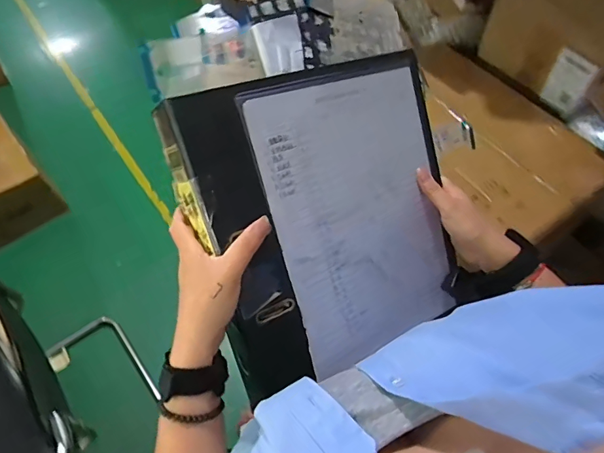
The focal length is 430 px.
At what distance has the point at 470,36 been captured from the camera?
960 mm

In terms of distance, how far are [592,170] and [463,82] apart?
0.352 metres

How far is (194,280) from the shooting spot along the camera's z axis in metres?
0.386

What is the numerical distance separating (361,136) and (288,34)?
12.3 centimetres

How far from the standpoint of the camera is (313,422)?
290 millimetres

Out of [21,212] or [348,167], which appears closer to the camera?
[348,167]

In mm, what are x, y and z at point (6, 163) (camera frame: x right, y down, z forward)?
(-1016, -218, 1517)

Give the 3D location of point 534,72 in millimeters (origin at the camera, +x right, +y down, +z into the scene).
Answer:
(456, -302, 816)

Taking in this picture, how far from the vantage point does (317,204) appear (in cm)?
42.8

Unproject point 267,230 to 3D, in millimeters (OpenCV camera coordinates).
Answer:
(-31, 3, 394)

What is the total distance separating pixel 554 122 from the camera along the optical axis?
78.0 cm

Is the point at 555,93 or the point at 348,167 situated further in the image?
the point at 555,93

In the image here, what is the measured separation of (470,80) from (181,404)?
884mm

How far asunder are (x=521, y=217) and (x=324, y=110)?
442 millimetres

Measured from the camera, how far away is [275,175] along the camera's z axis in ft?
1.322

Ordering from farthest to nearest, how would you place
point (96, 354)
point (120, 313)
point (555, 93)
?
point (120, 313), point (96, 354), point (555, 93)

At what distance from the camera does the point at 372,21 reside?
478 millimetres

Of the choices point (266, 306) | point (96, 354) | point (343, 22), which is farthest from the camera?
point (96, 354)

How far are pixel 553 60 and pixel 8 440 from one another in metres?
1.428

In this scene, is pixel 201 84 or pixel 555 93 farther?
pixel 555 93

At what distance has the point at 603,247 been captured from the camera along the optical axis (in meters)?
0.814

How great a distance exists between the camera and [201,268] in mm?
386

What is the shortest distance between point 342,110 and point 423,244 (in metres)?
0.190
